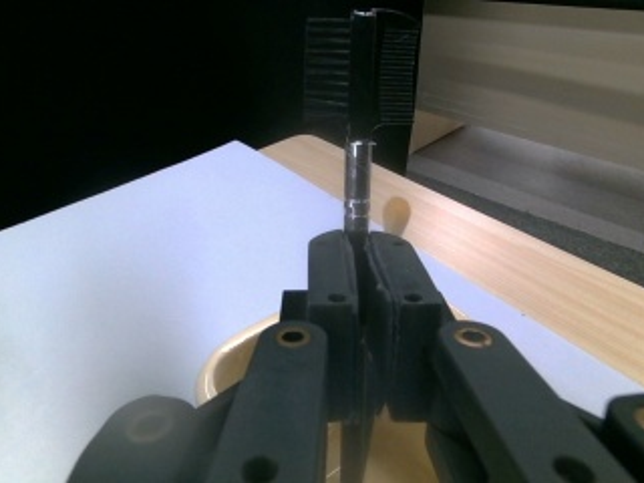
Looking through the camera, the brush located at x=359, y=121 is about 8.8 cm away.
Of the spot at pixel x=534, y=83 and the spot at pixel x=77, y=405, the one sitting further away is the spot at pixel x=534, y=83.
Between the spot at pixel x=467, y=174 and the brush located at x=359, y=121, the distance is 174.4 cm.
